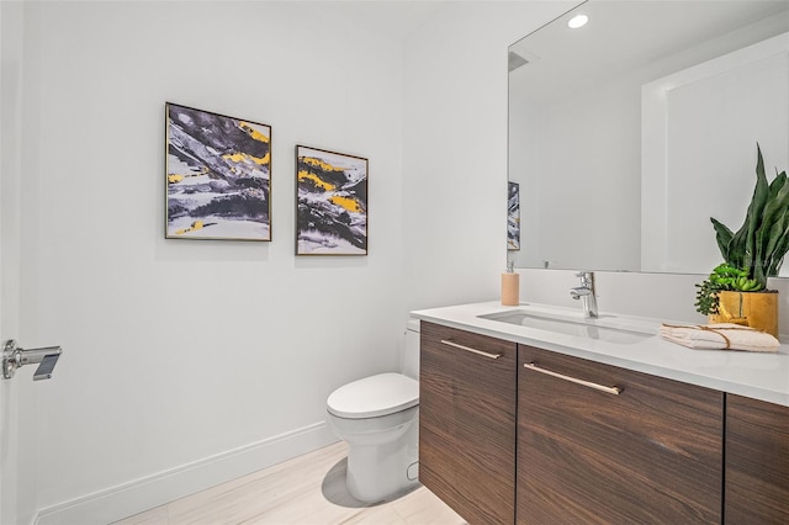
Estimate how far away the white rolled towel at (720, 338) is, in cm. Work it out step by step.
Edges: (660, 334), (778, 339)
True size ≈ 28.5 cm
Size in pixels = √((778 − 660)² + (339 − 334)²) = 118 px
Focal length ≈ 360 px
Distance from the camera = focal length × true size ÷ size in pixels = 360 × 28.5 ÷ 118 = 86.9 cm
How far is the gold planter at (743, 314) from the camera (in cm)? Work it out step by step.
Edges: (709, 317), (778, 332)
True size ≈ 18.7 cm
Size in pixels = √((778 − 709)² + (332 − 317)²) = 71 px
Distance from the camera = focal length × true size ÷ size in pixels = 360 × 18.7 ÷ 71 = 94.8 cm
